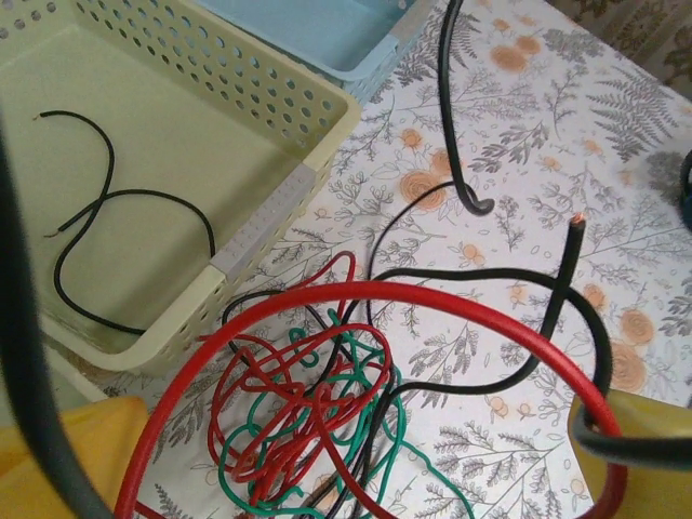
Suppose a robot must pull the pale yellow basket seen at (214, 121), not push it, so it ends up further off-centre in the image. Which side of the pale yellow basket seen at (214, 121) should the gripper hold, left or right? -> left
Would tapping the pale yellow basket seen at (214, 121) from the right move it closer to the middle of the image? -> no
